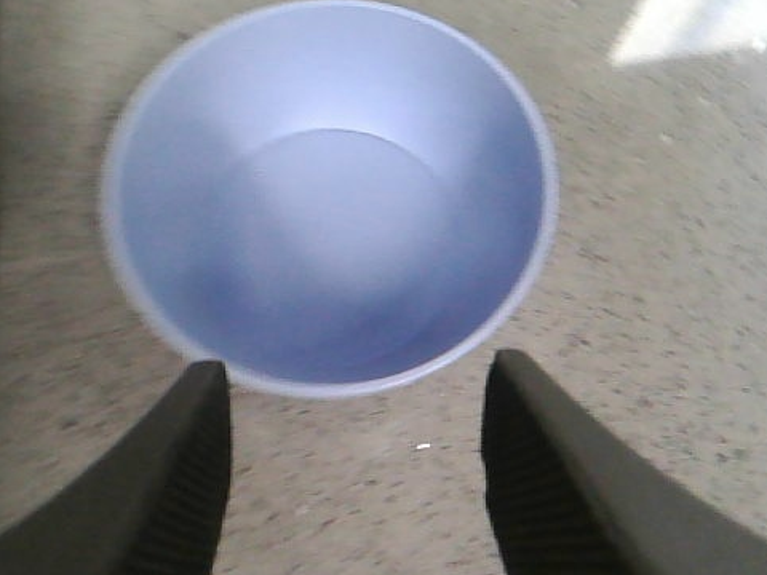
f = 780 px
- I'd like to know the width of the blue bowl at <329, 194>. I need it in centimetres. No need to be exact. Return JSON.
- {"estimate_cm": 15}
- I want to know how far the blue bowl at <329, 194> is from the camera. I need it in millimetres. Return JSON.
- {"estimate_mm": 327}
